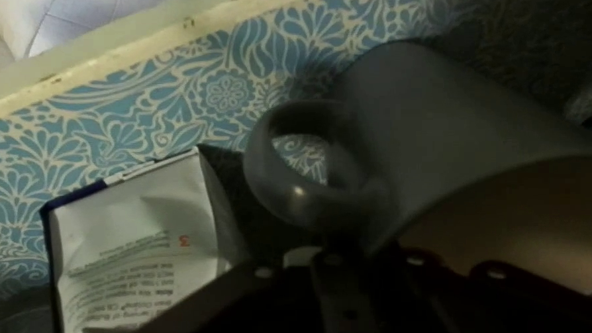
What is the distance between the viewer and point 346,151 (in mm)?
170

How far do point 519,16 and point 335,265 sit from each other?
0.165 metres

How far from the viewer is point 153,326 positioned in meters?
0.097

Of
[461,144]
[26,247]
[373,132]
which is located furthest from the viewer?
[26,247]

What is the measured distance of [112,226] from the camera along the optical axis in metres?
0.177

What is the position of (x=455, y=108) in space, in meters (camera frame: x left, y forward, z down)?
(-0.046, 0.148, -0.017)

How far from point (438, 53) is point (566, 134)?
0.247 feet

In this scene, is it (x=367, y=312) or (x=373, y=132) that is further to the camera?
(x=373, y=132)

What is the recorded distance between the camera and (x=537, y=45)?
0.247 meters

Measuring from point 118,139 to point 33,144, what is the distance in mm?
31

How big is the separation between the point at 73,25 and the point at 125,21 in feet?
1.267

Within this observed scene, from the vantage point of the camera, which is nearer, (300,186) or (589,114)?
(300,186)

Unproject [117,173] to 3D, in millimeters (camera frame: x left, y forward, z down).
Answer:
(76, 201, 3)

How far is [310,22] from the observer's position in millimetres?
190

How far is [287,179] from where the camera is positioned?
137mm

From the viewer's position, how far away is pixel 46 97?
0.168m

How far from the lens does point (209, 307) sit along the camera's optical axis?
4.07 inches

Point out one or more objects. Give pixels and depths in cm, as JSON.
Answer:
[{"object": "mug", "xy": [444, 122], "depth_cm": 14.3}, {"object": "shelf", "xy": [219, 92], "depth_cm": 19.5}, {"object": "white packet", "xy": [134, 249], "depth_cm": 16.6}]
